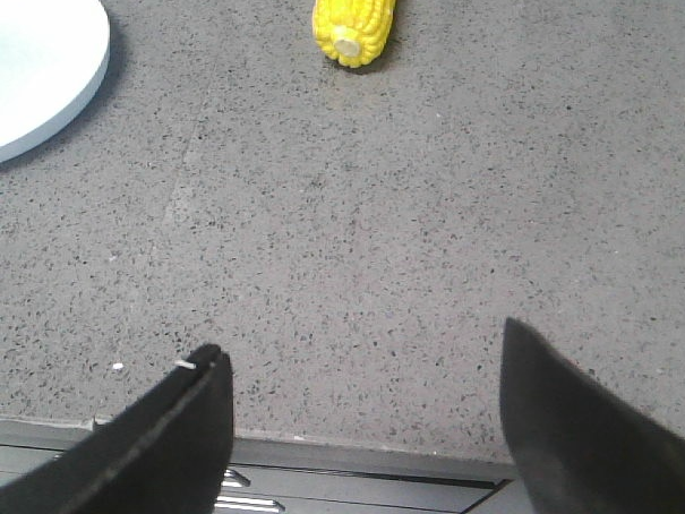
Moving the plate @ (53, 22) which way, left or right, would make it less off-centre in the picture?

Right

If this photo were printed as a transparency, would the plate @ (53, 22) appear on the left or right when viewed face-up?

Left

